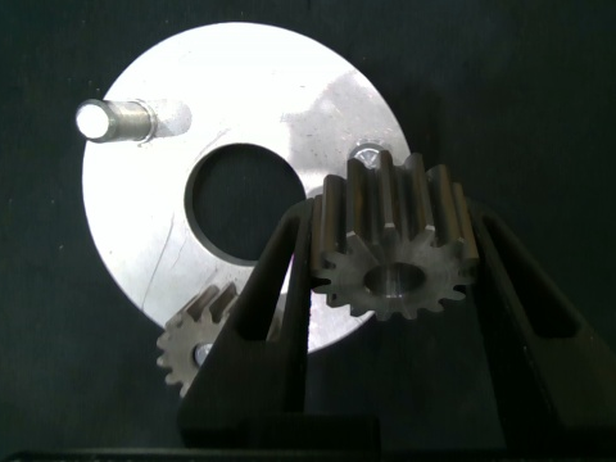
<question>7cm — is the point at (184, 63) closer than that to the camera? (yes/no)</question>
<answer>No</answer>
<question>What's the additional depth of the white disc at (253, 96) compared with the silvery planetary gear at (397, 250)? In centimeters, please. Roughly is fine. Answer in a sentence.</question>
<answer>The range offset of the white disc at (253, 96) beyond the silvery planetary gear at (397, 250) is 7cm.</answer>
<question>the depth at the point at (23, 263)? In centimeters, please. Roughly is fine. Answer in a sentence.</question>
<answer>The image puts the point at (23, 263) at a depth of 20cm.</answer>
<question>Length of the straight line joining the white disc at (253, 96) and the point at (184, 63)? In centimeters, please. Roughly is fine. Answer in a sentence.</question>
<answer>The real-world distance between the white disc at (253, 96) and the point at (184, 63) is approximately 3cm.</answer>
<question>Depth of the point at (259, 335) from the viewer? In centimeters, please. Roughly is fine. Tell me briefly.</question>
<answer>The depth of the point at (259, 335) is 8cm.</answer>
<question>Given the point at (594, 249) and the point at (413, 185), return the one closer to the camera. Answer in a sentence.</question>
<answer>Checking the point at (594, 249) against the point at (413, 185), the one with less depth is the point at (413, 185).</answer>
